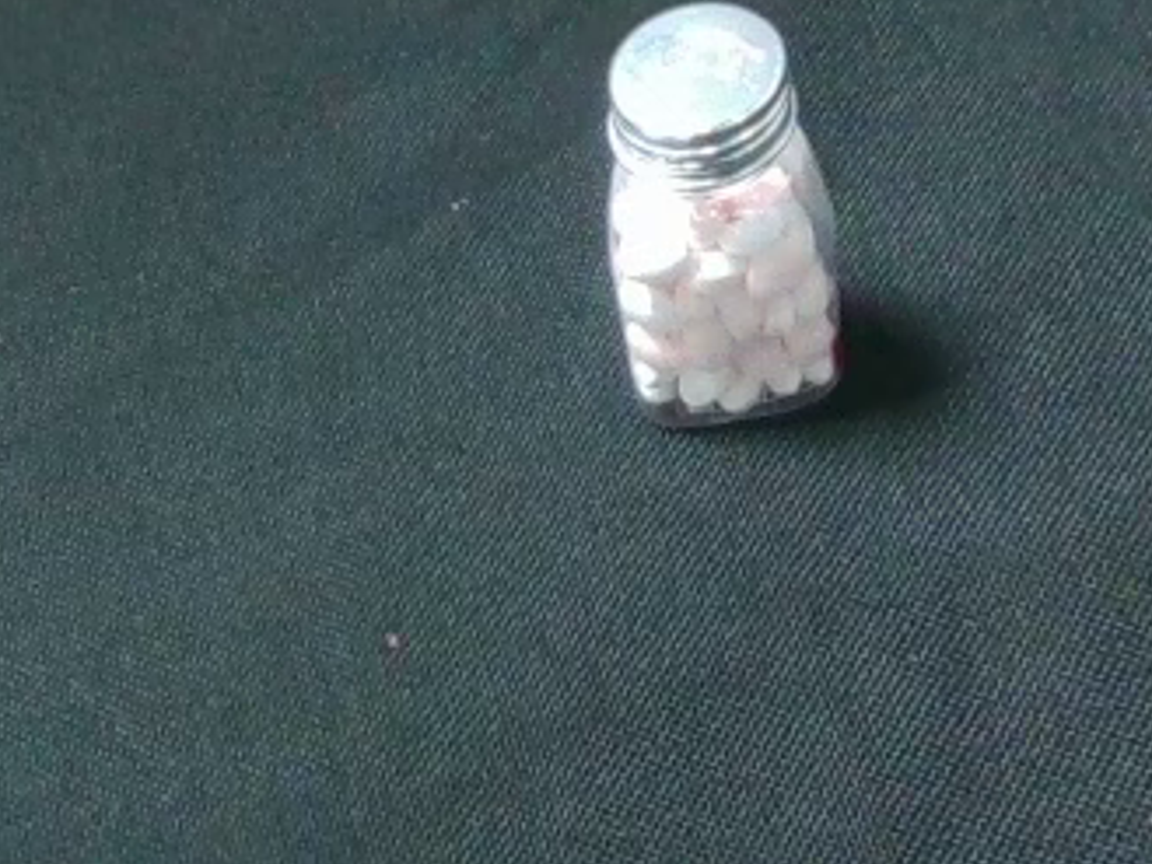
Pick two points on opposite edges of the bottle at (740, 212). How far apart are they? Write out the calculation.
Physical size ≈ 4.2 cm
Endpoints: (612, 219), (832, 208)
Size in pixels = √((832 − 612)² + (219 − 208)²) = 220 px
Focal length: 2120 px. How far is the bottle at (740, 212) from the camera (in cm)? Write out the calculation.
Distance from the camera = focal length × physical size ÷ size in pixels = 2120 × 4.2 ÷ 220 = 40.5 cm
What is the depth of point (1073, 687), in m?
0.394
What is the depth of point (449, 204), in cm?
49.2
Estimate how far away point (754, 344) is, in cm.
42.0
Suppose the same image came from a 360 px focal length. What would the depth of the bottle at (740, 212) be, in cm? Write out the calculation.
Distance from the camera = focal length × physical size ÷ size in pixels = 360 × 4.2 ÷ 220 = 6.9 cm
